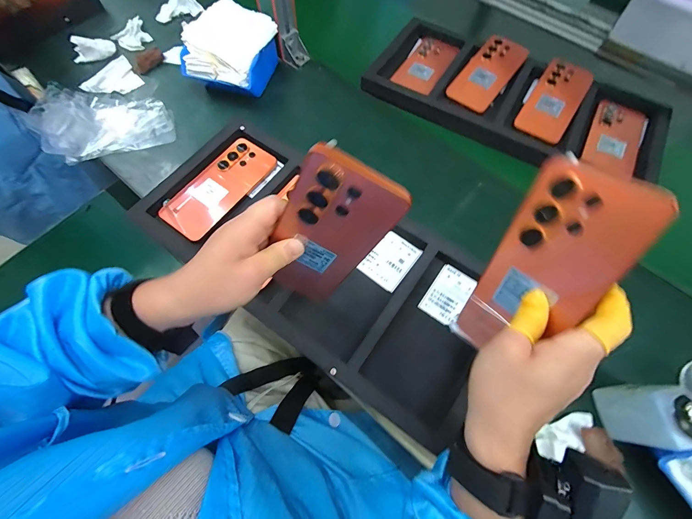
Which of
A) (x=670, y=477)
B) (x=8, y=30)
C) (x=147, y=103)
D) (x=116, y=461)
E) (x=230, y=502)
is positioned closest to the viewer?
(x=116, y=461)

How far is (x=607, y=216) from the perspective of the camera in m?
0.201

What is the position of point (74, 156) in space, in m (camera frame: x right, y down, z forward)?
(-0.424, -0.161, 0.484)

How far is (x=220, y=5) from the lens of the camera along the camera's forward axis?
19.94 inches

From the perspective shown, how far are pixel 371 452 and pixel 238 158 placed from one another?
48.4 cm

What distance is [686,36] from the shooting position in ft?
2.095

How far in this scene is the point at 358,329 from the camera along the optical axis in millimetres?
394

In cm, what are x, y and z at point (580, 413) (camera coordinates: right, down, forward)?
(26.7, 17.5, 35.1)

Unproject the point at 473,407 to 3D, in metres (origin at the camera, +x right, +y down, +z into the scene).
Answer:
(0.091, 0.105, 0.219)

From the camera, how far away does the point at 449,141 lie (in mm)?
468

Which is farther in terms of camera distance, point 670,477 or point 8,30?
point 8,30

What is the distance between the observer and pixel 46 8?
0.592 metres

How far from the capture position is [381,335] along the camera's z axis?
389mm

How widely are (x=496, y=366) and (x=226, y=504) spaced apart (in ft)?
0.659

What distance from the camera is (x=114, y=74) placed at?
0.548 meters

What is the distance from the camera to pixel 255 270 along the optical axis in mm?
246

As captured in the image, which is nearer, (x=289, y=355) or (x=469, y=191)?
(x=469, y=191)

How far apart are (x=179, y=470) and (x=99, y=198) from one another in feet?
2.546

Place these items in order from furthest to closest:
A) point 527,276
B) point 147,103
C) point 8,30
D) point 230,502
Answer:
point 8,30 > point 147,103 > point 527,276 > point 230,502

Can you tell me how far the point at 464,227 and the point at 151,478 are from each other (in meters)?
0.419

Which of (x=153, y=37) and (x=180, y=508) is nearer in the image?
(x=180, y=508)

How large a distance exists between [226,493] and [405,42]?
71.5cm

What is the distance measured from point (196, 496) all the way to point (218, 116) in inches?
20.79
